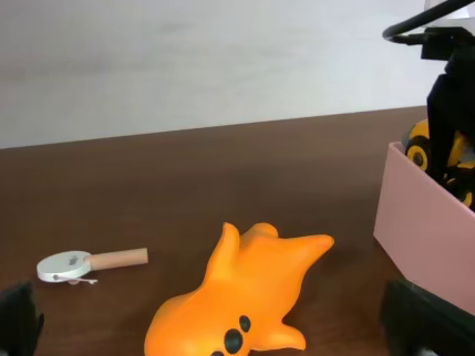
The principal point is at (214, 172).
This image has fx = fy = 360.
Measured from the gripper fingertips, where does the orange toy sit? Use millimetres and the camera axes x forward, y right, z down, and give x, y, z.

118, 2, 56

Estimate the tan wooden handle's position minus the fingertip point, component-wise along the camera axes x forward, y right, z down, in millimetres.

245, -79, 48

